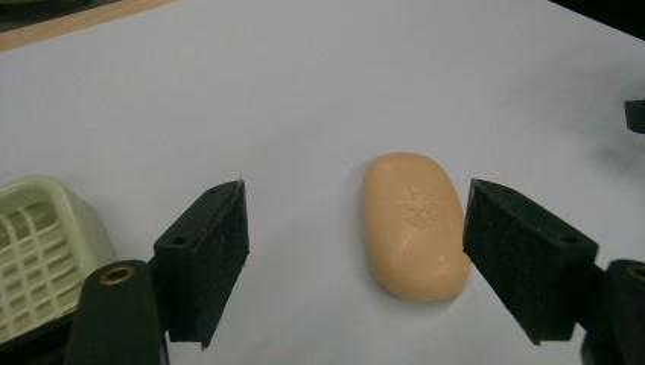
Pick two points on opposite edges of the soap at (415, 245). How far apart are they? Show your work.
Physical size ≈ 8.9 cm
Edges: (404, 153), (423, 302)
Size in pixels = √((423 − 404)² + (302 − 153)²) = 150 px
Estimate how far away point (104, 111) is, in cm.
24.7
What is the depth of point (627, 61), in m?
0.304
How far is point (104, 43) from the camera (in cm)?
29.6
